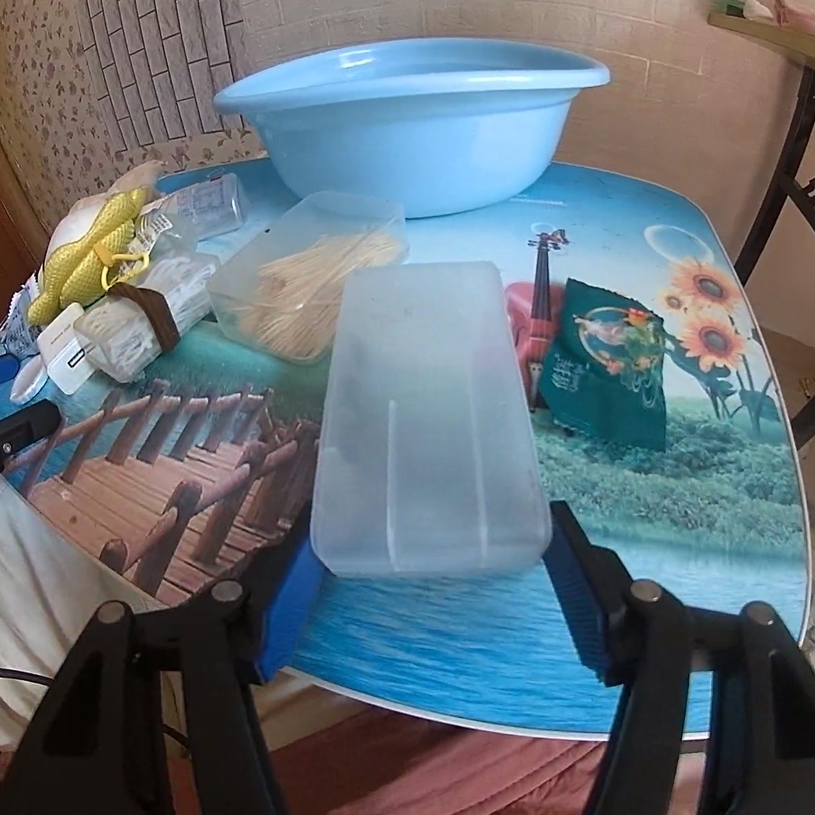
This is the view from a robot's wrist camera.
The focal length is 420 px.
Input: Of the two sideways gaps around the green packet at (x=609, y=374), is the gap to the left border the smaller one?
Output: No
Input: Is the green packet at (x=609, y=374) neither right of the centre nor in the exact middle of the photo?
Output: No
